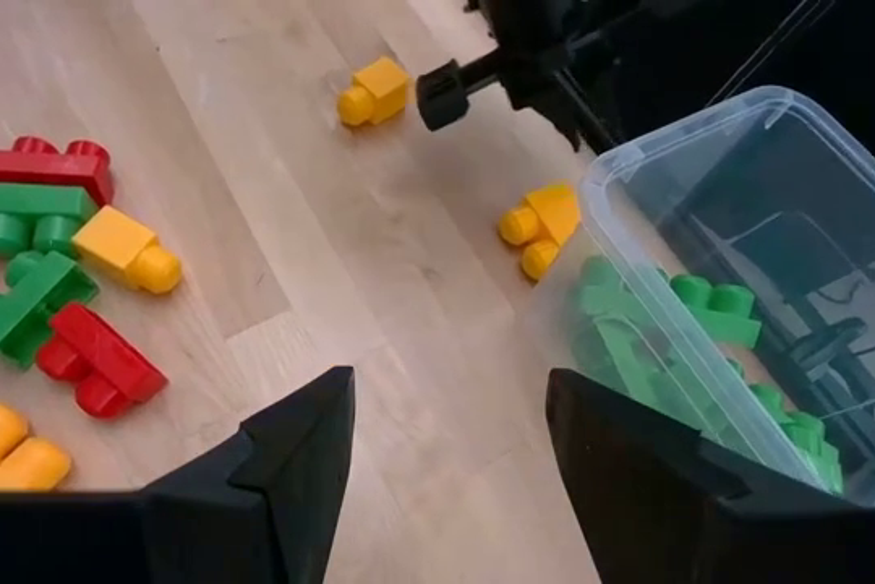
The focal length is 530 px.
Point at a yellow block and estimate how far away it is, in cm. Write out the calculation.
Pixel: (375, 98)
Edge pixels: (340, 115), (408, 73)
Size in the image = √((408 - 340)² + (115 - 73)²) = 80 px
Physical size ≈ 6.5 cm
Depth = focal length × physical size / size in the image = 530 × 6.5 / 80 = 43.1 cm
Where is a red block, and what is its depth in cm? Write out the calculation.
Pixel: (89, 359)
Edge pixels: (50, 322), (133, 402)
Size in the image = √((133 - 50)² + (402 - 322)²) = 115 px
Physical size ≈ 6.4 cm
Depth = focal length × physical size / size in the image = 530 × 6.4 / 115 = 29.5 cm
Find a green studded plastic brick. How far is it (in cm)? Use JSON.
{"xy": [33, 216], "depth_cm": 31.7}
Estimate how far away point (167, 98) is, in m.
0.406
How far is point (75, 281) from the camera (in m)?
0.311
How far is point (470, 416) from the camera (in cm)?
34.2
